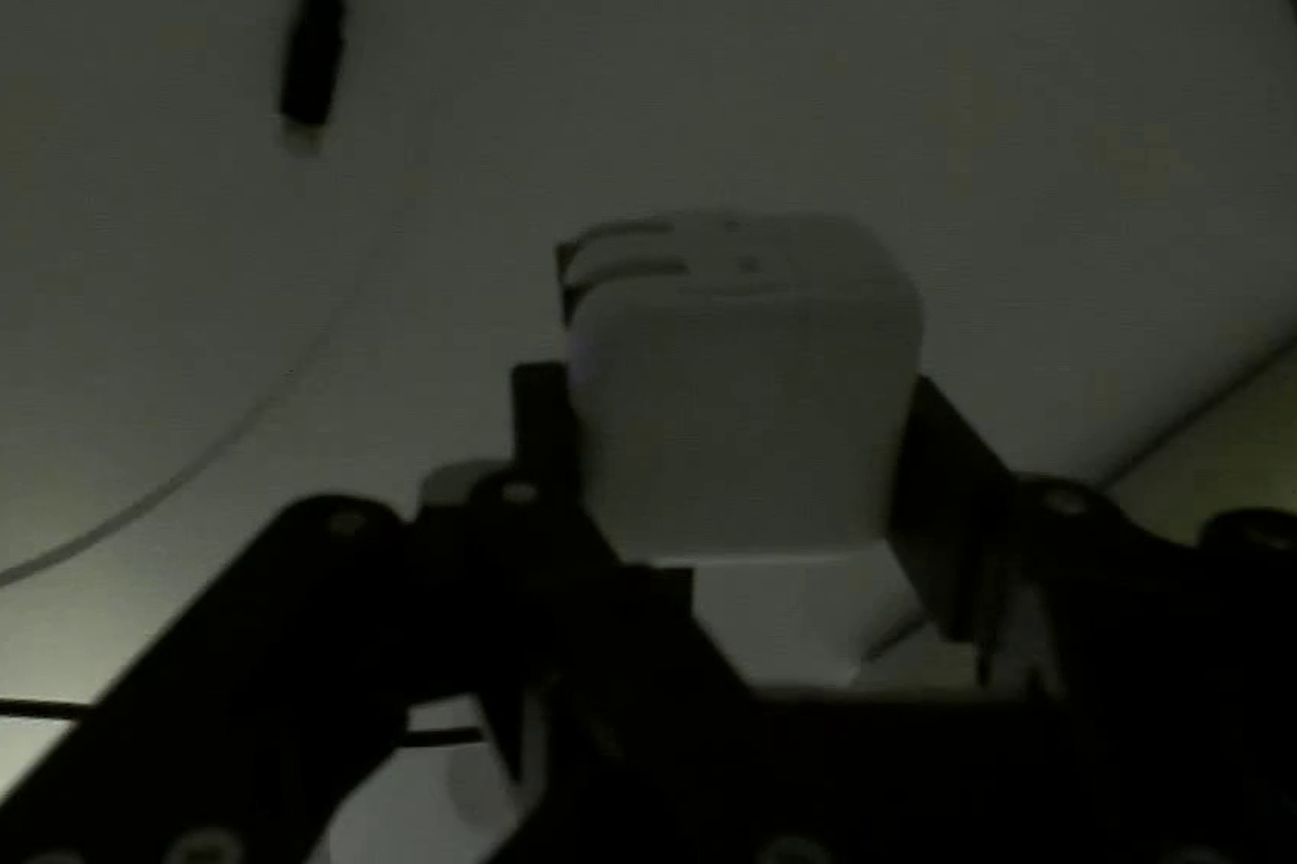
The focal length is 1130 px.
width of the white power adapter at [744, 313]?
1.7 inches
